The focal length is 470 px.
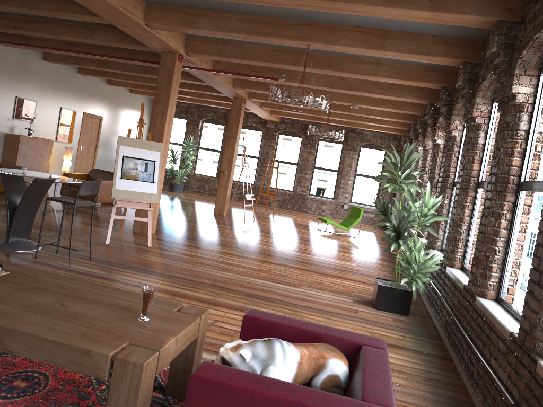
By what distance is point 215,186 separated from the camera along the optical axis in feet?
56.9

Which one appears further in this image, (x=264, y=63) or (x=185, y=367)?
(x=264, y=63)

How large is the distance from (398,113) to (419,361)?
8097 mm

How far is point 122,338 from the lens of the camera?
2304 mm

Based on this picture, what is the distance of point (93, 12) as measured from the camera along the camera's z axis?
6.51 metres

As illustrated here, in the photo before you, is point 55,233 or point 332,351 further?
point 55,233

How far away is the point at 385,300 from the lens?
5.68 m

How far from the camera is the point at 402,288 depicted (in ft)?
18.8

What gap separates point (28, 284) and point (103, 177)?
8.48 metres

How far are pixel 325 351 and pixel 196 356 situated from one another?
86 centimetres

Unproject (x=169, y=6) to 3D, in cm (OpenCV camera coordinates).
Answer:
(-136, -235, 629)

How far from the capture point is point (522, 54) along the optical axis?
12.7 feet

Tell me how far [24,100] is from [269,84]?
5.92 m

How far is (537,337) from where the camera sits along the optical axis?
8.97 ft

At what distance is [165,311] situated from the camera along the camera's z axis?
278 centimetres

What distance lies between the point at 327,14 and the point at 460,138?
280 cm

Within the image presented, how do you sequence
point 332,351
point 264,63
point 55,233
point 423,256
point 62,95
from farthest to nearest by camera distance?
point 62,95 > point 264,63 > point 55,233 > point 423,256 > point 332,351

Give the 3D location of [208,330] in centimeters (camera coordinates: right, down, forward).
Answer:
(-55, 130, 408)

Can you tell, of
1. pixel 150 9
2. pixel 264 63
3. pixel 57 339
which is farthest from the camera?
pixel 264 63

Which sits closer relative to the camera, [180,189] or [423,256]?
[423,256]

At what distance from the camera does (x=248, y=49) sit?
760 centimetres

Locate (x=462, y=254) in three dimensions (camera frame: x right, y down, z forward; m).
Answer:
(2.23, 0.84, 5.47)

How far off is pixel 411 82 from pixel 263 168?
10.1 meters
